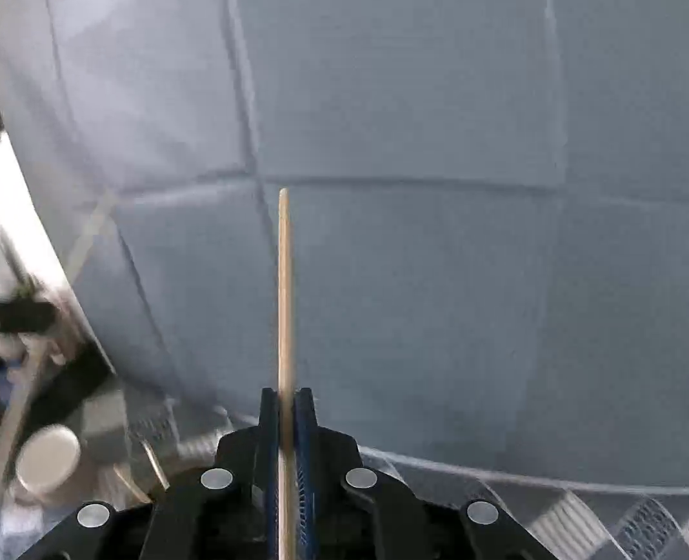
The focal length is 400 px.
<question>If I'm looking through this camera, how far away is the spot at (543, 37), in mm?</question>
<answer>Roughly 173 mm.</answer>
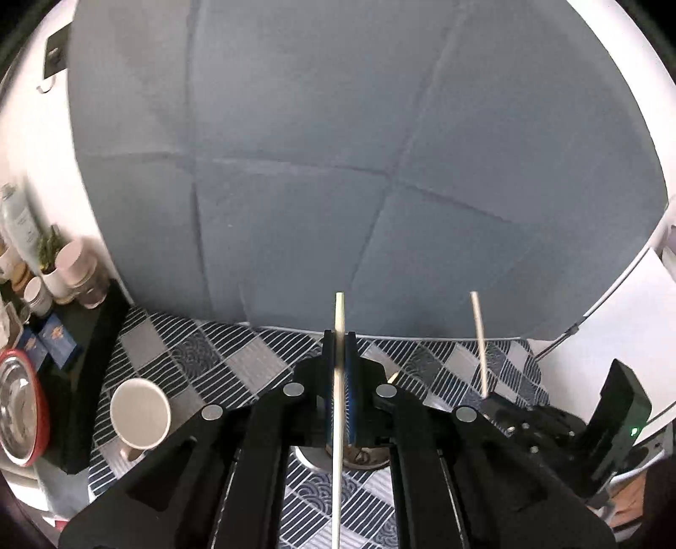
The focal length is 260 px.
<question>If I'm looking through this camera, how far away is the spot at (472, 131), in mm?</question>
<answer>Roughly 200 mm.</answer>
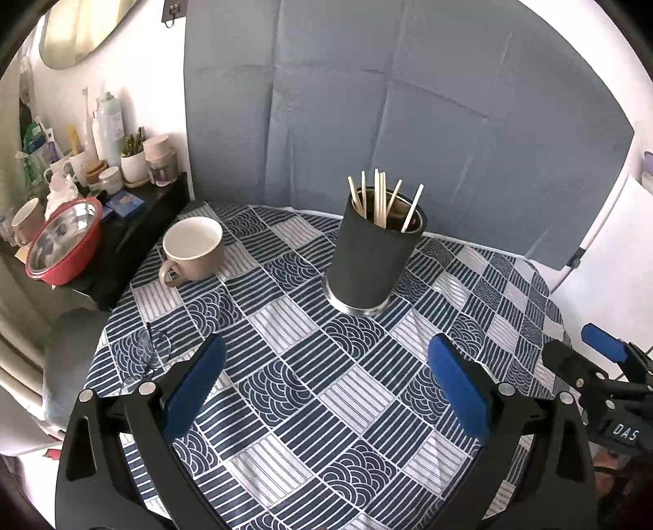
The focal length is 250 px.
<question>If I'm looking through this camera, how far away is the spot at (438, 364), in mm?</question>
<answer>Roughly 99 mm.</answer>
